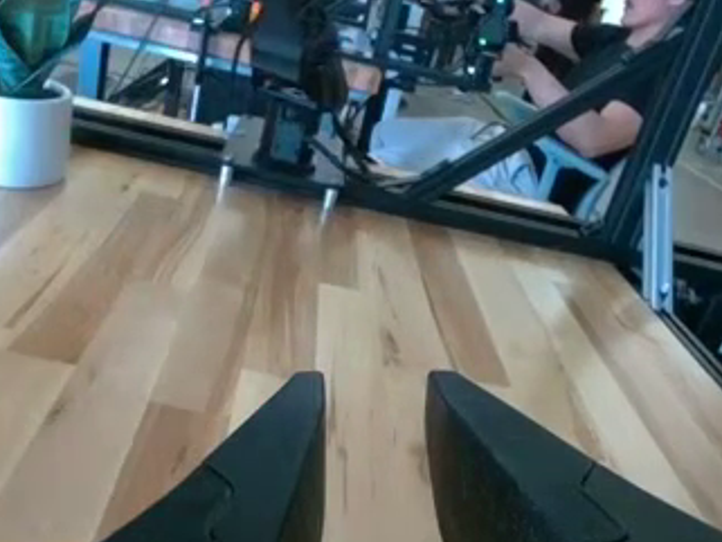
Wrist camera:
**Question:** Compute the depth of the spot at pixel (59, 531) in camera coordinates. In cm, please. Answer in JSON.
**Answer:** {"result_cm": 28.4}

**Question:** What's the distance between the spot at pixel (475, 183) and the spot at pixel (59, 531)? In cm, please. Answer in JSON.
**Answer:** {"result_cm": 69.3}

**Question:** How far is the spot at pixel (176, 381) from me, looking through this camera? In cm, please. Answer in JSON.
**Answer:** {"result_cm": 39.8}

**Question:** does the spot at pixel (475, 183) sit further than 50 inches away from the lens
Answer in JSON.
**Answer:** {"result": false}

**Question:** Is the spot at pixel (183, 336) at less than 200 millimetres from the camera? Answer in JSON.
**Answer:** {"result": false}

